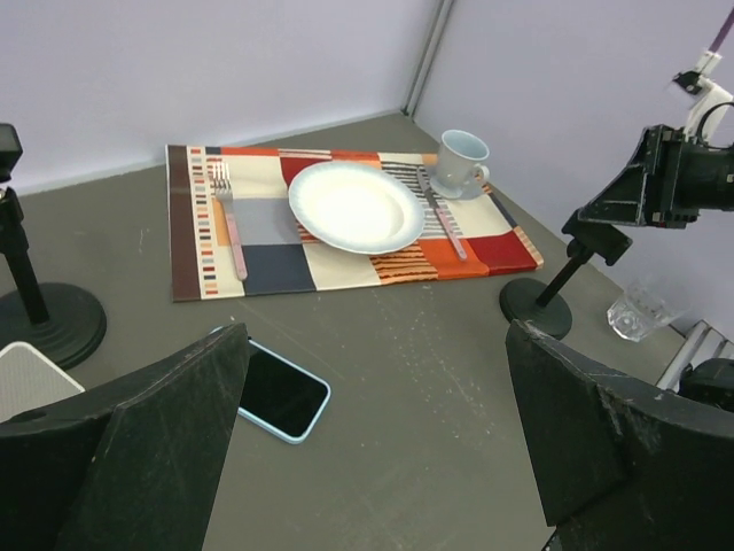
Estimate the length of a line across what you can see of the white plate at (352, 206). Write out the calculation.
Real size ≈ 20.6 cm
Edges: (290, 186), (422, 230)
Size in the image = √((422 - 290)² + (230 - 186)²) = 139 px
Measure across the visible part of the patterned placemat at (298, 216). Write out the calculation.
Real size ≈ 54.9 cm
Edges: (170, 223), (502, 207)
Size in the image = √((502 - 170)² + (223 - 207)²) = 332 px
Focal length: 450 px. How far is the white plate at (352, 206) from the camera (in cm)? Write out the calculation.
Depth = focal length × real size / size in the image = 450 × 20.6 / 139 = 66.7 cm
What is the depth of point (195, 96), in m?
0.68
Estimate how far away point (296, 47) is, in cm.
74.1
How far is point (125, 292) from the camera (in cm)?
52.0
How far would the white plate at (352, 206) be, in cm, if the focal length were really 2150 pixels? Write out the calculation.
Depth = focal length × real size / size in the image = 2150 × 20.6 / 139 = 318.6 cm
